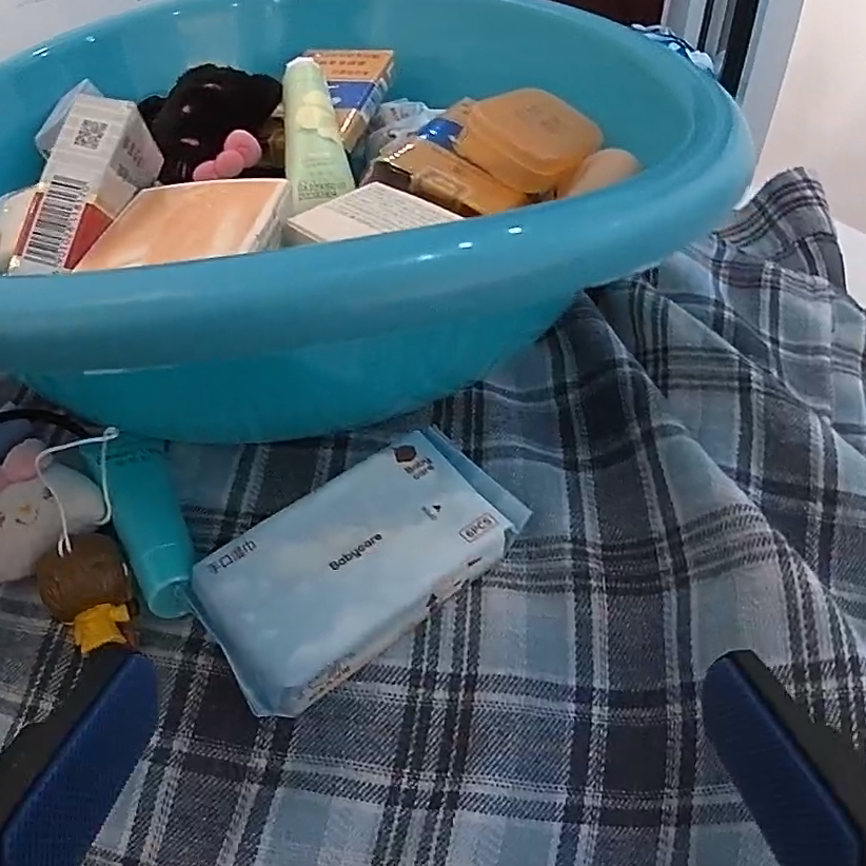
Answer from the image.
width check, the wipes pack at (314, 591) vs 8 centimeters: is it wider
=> No.
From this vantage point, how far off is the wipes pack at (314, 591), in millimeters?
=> Around 149 millimeters.
